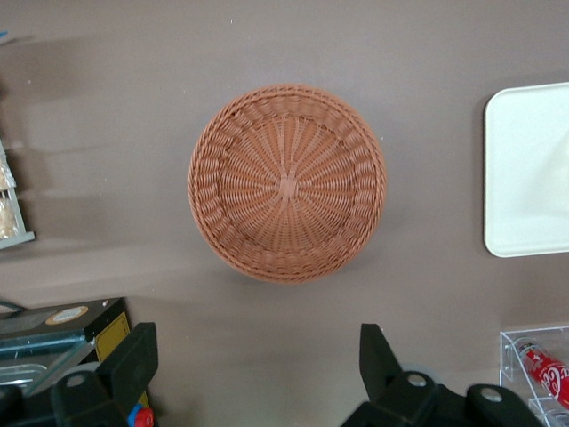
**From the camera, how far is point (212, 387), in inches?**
25.0

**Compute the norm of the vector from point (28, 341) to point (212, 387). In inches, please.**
12.0

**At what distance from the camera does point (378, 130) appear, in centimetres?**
54.1

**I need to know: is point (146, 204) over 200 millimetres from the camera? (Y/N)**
Y

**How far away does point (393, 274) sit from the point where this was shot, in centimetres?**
58.4

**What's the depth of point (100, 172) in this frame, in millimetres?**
568

